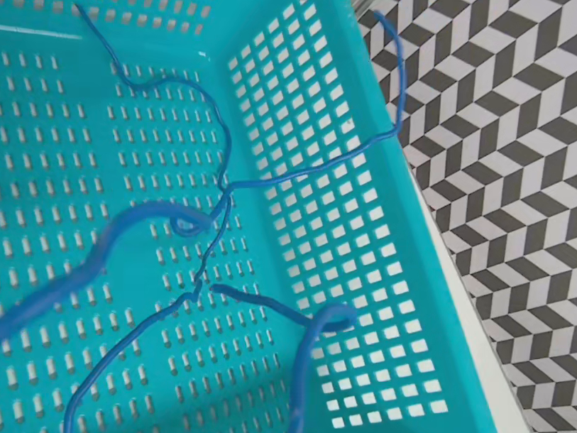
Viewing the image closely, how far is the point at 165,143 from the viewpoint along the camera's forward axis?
33.2cm

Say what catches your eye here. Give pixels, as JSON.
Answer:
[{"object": "blue cable", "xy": [297, 418]}]

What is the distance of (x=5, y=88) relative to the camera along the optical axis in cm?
27.3

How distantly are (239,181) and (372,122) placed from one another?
0.104 metres

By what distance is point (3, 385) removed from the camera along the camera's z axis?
21.7 cm

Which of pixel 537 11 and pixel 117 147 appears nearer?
pixel 117 147

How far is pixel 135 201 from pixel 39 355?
106 mm

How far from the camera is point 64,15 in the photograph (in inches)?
11.88

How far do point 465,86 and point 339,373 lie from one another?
32.3 centimetres

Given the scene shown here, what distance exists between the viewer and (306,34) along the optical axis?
0.339 meters

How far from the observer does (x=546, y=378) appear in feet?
1.712

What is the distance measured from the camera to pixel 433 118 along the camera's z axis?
0.544 meters

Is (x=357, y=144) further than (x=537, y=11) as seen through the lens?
No

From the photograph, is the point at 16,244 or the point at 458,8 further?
the point at 458,8

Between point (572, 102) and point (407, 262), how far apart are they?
265mm

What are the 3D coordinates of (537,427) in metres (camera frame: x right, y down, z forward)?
(0.270, 0.217, 0.540)

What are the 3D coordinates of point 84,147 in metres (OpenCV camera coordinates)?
(-0.128, -0.040, 0.291)

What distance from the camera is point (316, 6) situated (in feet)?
1.091
